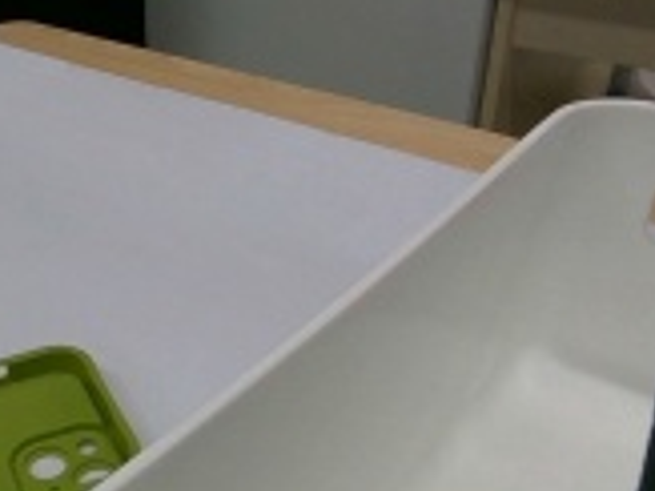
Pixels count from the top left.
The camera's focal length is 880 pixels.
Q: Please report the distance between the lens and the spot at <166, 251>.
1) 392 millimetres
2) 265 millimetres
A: 1) 392 millimetres
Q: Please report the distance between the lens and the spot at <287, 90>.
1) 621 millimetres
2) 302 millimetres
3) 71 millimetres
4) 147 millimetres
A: 1) 621 millimetres
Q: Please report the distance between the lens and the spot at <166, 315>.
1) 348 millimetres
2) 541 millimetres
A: 1) 348 millimetres
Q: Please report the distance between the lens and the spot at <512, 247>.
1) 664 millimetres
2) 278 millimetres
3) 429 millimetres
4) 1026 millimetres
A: 2) 278 millimetres
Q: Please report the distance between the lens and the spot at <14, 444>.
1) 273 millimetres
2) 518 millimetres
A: 1) 273 millimetres
